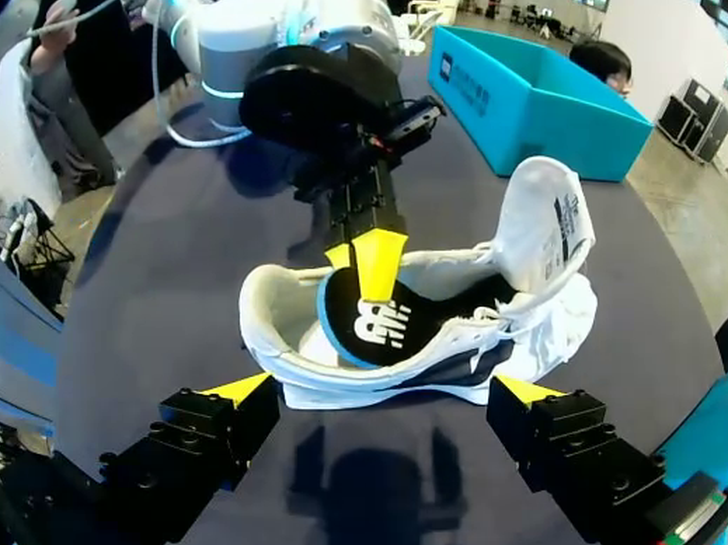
depth at pixel x=428, y=39 ... 1921 mm.
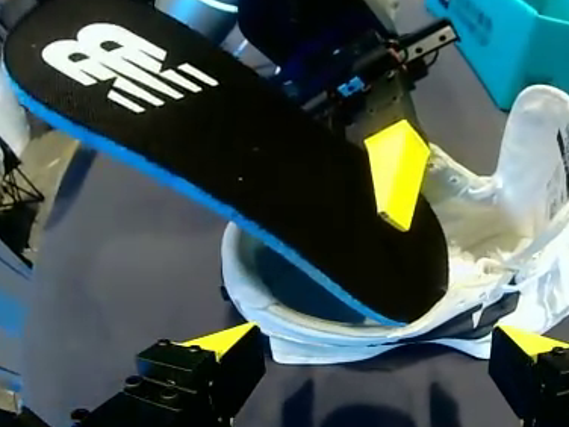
depth at pixel x=155, y=161 ... 76 mm.
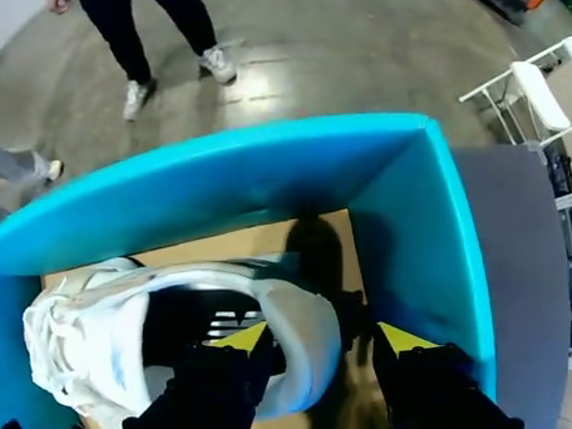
depth at pixel x=246, y=213 ... 169 mm.
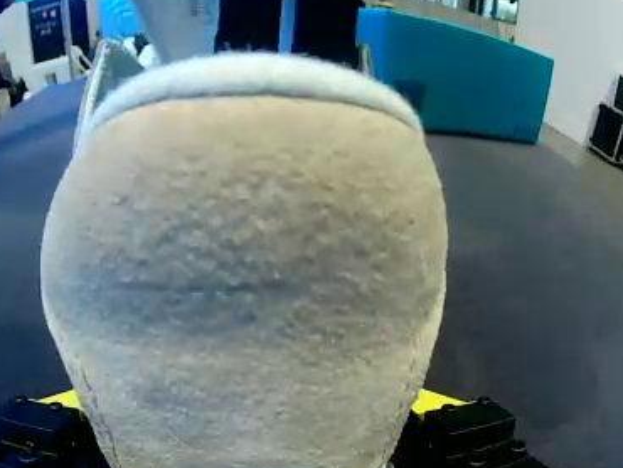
depth at pixel x=165, y=263 ... 48 mm.
